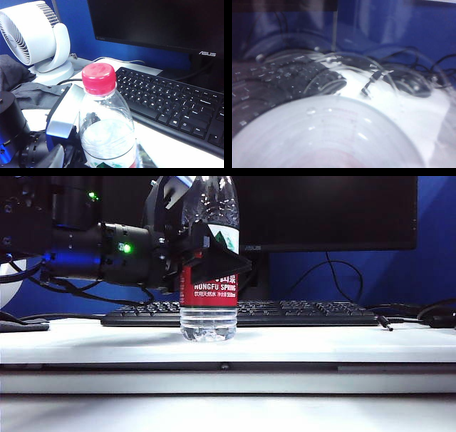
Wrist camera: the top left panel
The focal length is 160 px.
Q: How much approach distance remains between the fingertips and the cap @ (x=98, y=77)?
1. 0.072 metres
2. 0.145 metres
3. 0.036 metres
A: 1
